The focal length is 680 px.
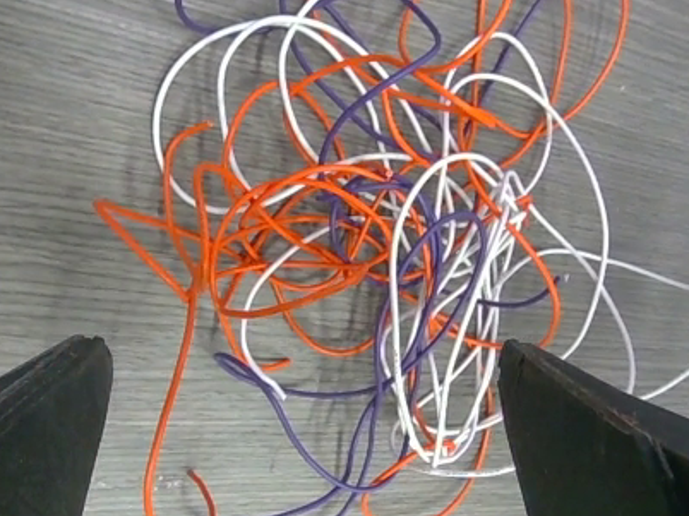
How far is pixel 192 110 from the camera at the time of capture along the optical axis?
199 mm

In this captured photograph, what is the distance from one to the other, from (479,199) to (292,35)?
83 mm

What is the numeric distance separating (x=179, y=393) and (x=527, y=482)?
0.12m

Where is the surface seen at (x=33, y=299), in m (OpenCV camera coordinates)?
(-0.089, 0.012, 0.189)

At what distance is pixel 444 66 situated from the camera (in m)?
0.21

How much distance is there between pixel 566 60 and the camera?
256mm

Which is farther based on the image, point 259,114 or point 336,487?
point 336,487

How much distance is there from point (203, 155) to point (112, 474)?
0.10 m

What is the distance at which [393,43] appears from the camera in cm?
22.4

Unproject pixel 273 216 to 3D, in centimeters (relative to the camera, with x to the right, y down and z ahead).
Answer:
(-2.3, -1.3, 21.5)

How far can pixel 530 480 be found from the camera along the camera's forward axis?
0.13 meters

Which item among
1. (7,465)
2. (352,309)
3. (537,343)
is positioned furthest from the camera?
(537,343)

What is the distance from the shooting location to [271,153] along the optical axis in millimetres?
212

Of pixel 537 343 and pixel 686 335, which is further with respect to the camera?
pixel 686 335

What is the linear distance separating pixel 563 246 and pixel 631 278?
44 mm

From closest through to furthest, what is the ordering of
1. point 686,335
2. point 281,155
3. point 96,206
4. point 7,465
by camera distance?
point 7,465 → point 96,206 → point 281,155 → point 686,335

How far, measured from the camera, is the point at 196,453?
0.723 feet

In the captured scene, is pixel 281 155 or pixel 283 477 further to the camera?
pixel 283 477

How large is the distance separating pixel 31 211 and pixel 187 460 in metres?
0.09

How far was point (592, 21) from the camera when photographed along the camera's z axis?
258mm

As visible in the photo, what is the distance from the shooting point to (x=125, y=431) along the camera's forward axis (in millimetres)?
208

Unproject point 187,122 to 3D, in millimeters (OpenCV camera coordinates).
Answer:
(-47, -40, 199)

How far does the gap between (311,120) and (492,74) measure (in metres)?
0.07
